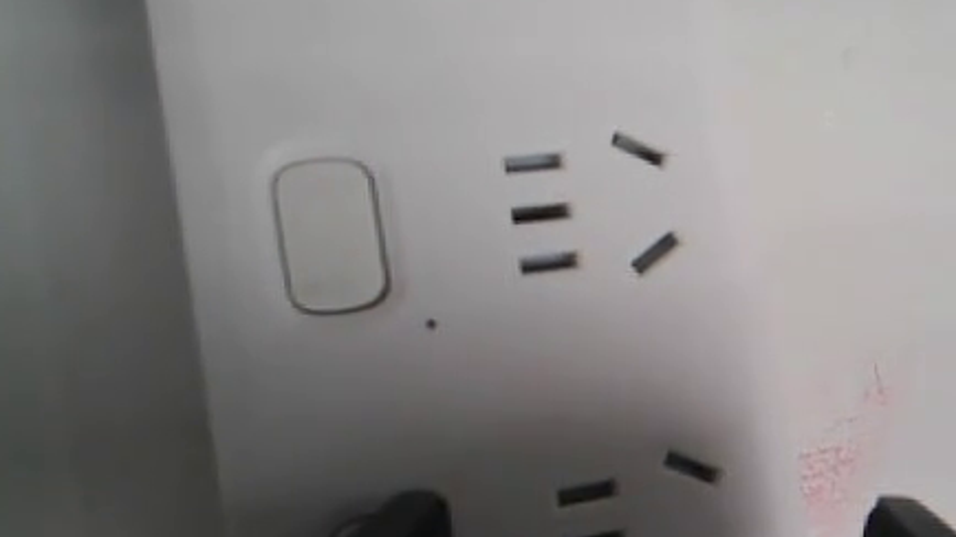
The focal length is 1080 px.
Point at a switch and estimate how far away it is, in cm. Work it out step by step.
Pixel: (331, 234)
Edge pixels: (321, 159), (340, 312)
Size in the image = √((340 - 321)² + (312 - 159)²) = 154 px
Physical size ≈ 1.7 cm
Depth = focal length × physical size / size in the image = 1080 × 1.7 / 154 = 11.9 cm
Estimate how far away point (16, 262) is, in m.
0.137
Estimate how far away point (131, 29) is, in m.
0.143
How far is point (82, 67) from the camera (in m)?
0.141
